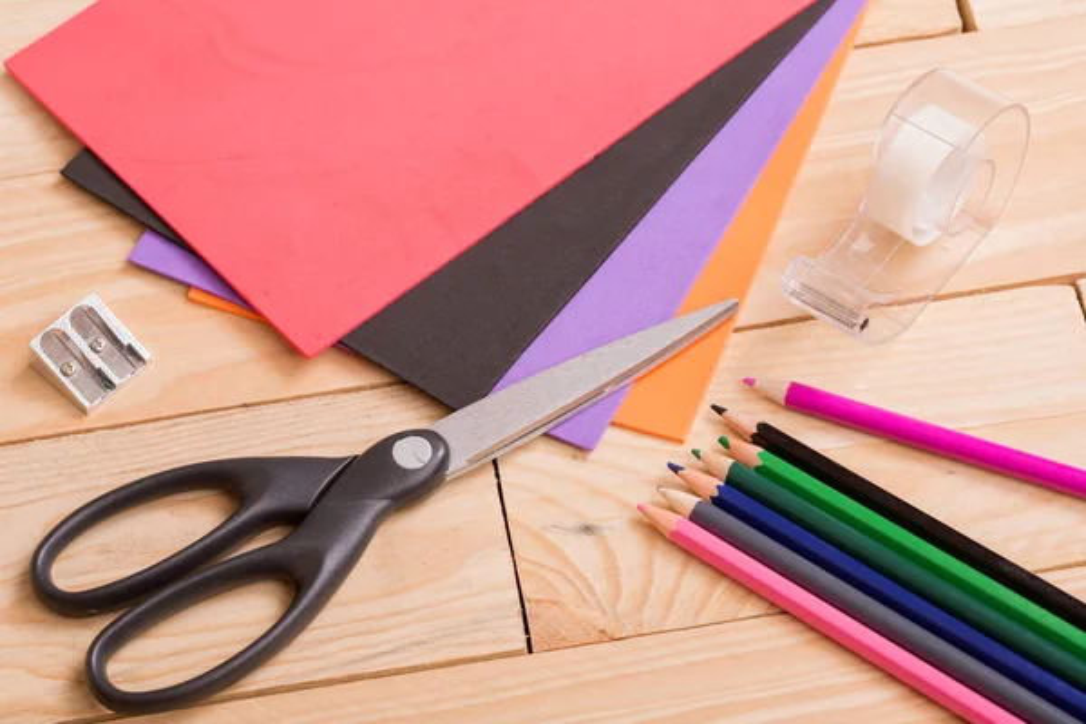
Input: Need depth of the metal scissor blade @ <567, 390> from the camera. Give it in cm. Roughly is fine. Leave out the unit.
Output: 56
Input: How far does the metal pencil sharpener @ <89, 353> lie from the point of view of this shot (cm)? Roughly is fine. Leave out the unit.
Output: 57
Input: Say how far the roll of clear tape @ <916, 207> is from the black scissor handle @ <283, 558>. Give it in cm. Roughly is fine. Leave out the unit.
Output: 19
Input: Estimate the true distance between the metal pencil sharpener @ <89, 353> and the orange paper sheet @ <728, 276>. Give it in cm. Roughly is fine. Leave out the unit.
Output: 17
